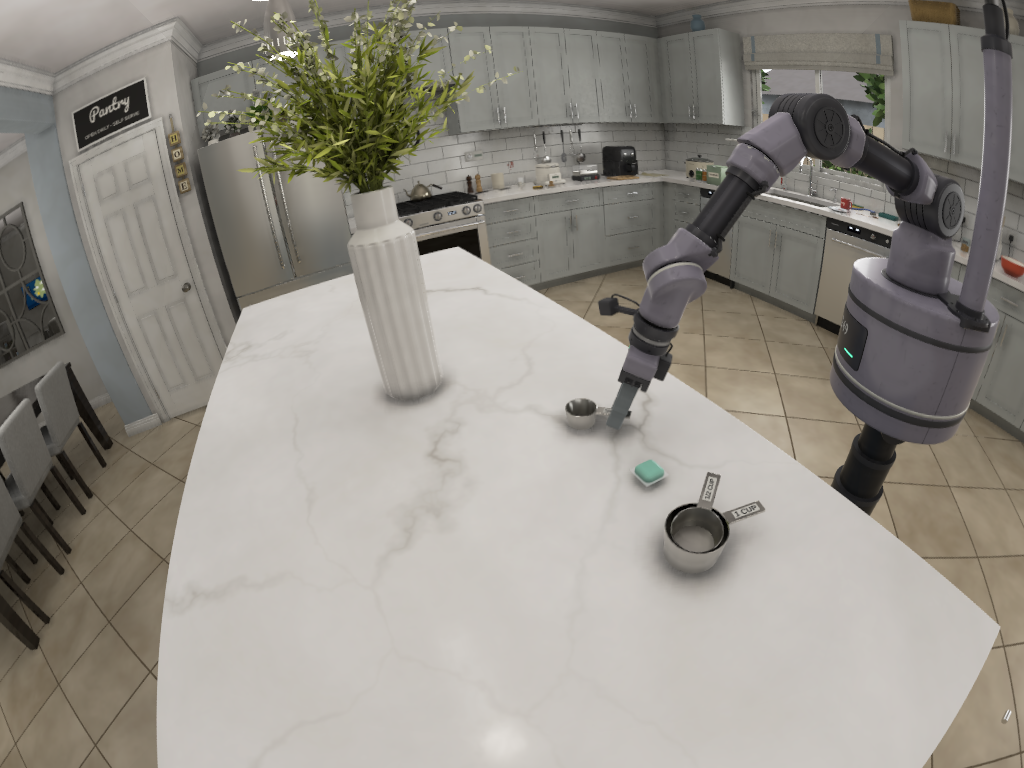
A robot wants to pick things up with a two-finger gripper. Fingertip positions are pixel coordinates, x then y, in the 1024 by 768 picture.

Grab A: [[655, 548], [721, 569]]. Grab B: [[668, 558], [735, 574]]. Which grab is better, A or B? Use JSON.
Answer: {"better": "A", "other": "finger_hits_object"}

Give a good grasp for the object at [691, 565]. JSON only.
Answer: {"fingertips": [[655, 554], [720, 570]]}

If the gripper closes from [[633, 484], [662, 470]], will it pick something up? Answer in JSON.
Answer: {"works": true}

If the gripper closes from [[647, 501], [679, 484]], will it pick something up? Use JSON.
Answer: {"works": false, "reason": "misses"}

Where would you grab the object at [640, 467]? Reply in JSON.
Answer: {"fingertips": [[629, 472], [663, 485]]}

